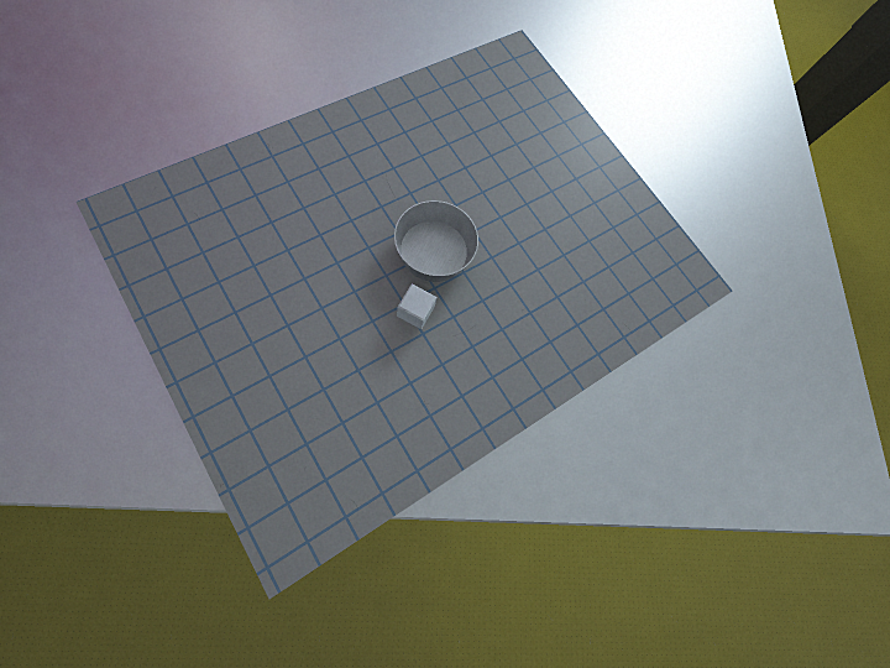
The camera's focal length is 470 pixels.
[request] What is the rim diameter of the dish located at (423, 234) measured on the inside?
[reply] 0.08 m
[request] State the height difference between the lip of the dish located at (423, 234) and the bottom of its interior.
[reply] 0.03 m
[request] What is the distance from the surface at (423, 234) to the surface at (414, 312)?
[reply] 0.10 m
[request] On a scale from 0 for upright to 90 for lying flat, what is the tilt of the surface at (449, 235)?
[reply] 89 degrees
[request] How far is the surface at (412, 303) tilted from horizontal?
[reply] 1 degree
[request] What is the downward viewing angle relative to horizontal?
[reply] 71 degrees
